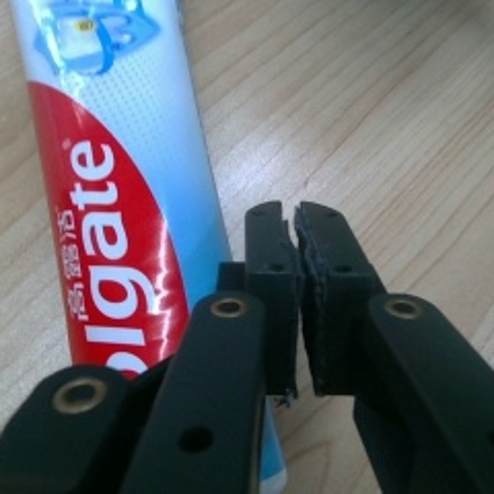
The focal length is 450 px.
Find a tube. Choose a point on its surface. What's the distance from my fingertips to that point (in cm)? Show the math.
Where the fingertips would meet: at (301, 255), depth ≈ 11.2 cm
Tube: at (122, 206), depth ≈ 10.2 cm
Ahead = object depth - fingertip depth = 10.2 - 11.2 = -1.0 cm
Right of the fingertips ≈ -4.2 cm
Down from the fingertips ≈ -1.1 cm
Total distance = √(ahead² + right² + down²) = √((-1.0)² + (-4.2)² + (-1.1)²) = 4.5 cm
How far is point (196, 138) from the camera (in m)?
0.12
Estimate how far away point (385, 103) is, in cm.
15.3
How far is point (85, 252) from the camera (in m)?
0.10
